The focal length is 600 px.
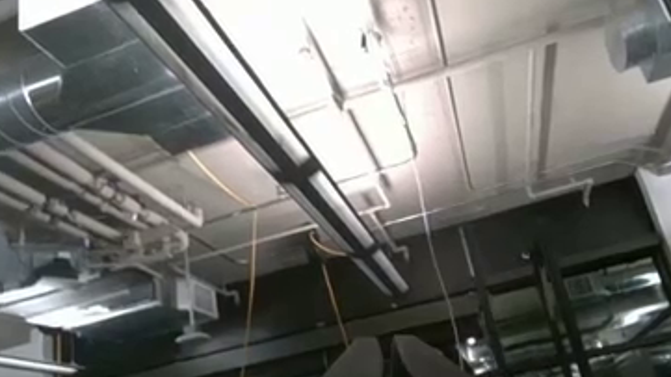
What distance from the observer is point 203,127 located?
2.53 metres

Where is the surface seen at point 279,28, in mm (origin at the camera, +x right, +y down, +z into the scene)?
(-239, -678, 2660)

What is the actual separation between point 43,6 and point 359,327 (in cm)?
326.7

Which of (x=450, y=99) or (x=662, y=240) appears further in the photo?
(x=662, y=240)

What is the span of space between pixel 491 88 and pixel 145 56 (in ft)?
6.24

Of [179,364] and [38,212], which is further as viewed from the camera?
[179,364]

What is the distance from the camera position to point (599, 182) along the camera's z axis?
433.5 cm

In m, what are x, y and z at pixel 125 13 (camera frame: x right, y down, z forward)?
(-0.562, -0.464, 1.659)

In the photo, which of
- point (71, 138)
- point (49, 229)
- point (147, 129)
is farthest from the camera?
point (49, 229)

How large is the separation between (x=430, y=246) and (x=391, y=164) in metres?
1.08

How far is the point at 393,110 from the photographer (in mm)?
3323

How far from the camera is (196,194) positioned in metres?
3.83

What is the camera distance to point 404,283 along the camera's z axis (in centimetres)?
417.8

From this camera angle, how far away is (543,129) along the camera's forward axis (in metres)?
3.69

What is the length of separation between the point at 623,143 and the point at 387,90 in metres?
1.80

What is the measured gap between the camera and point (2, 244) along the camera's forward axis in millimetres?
3694

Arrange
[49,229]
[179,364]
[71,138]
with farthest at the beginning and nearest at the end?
[179,364] > [49,229] > [71,138]

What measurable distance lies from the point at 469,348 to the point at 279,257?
159.5 cm

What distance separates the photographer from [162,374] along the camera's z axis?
16.051 ft

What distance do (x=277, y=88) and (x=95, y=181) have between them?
1318 millimetres

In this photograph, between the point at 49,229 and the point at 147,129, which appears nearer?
the point at 147,129

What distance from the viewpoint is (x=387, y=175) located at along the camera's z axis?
3.87m

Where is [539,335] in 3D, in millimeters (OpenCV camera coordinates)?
(1418, 1017, 4086)
